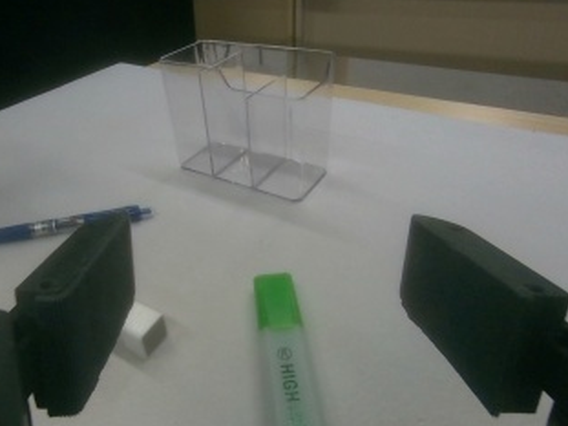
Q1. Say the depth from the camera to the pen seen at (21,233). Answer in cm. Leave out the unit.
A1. 30.2

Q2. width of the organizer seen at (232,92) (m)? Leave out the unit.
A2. 0.134

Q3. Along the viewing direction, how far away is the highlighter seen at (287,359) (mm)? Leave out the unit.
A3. 188

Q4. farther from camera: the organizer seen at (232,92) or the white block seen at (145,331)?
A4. organizer

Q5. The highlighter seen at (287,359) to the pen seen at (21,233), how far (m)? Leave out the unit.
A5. 0.226

